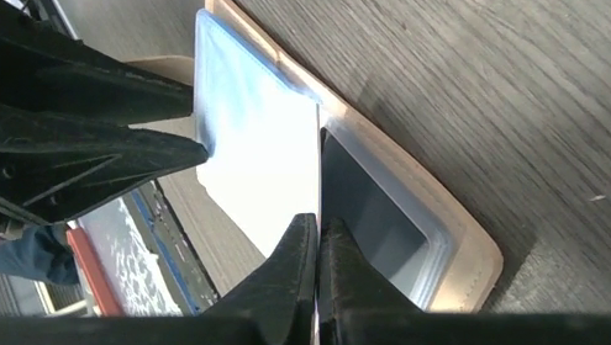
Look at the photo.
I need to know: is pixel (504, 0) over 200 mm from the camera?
no
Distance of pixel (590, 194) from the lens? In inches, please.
Looks like 4.1 in.
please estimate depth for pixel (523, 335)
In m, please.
Depth: 0.033 m.
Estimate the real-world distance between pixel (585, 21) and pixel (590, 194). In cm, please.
Around 3.4 cm, point to point.
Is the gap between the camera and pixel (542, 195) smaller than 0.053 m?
no
